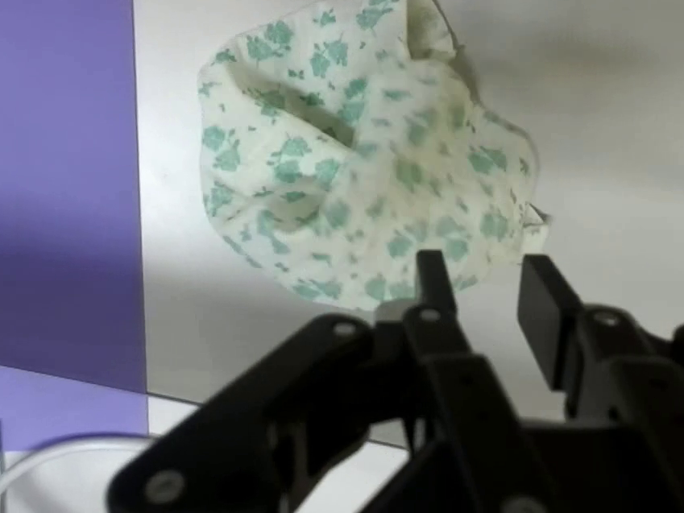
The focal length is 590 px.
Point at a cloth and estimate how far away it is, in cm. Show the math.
Position in the image: (321, 147)
Opposite edges: (210, 220), (482, 108)
Span in the image = √((482 − 210)² + (220 − 108)²) = 294 px
Physical span ≈ 16.8 cm
Distance = focal length × physical span ÷ span in the image = 590 × 16.8 ÷ 294 = 33.7 cm
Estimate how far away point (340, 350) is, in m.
0.11
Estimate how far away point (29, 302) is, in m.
0.34
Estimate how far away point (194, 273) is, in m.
0.35
